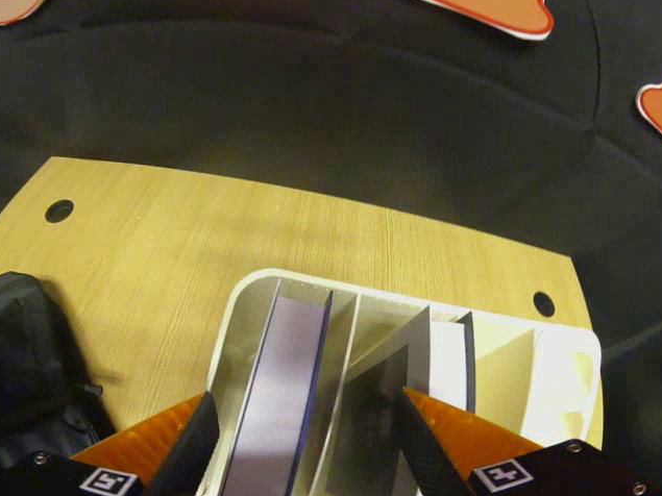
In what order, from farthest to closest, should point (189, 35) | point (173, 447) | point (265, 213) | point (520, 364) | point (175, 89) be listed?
1. point (265, 213)
2. point (175, 89)
3. point (189, 35)
4. point (520, 364)
5. point (173, 447)

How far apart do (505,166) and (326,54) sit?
296 millimetres

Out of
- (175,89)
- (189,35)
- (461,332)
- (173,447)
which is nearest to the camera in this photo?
(173,447)

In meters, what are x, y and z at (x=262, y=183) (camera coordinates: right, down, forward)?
(-0.115, -0.125, 0.551)

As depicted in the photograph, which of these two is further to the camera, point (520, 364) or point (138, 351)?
point (138, 351)

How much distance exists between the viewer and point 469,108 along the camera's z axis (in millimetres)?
358

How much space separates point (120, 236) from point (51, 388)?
28.5cm

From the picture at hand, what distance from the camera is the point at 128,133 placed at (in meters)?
0.472

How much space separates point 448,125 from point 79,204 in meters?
0.602

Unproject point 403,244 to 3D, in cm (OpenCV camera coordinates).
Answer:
(11.4, -0.7, 51.2)

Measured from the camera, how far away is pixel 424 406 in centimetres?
12.9

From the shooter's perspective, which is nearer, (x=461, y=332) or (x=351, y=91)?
(x=461, y=332)

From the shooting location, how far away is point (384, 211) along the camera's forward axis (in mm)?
552

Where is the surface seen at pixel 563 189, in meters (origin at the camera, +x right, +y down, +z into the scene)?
(0.370, -0.109, 0.429)

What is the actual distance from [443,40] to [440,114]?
0.115 metres

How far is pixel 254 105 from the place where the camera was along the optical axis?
41.1cm

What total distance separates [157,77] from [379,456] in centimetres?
53.8

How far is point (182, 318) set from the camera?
37.5cm

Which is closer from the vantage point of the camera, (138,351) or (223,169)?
(138,351)

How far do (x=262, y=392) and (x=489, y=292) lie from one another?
442 millimetres

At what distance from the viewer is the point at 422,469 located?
0.100 m

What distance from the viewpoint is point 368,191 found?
0.537 meters

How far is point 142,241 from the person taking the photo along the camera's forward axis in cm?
43.9
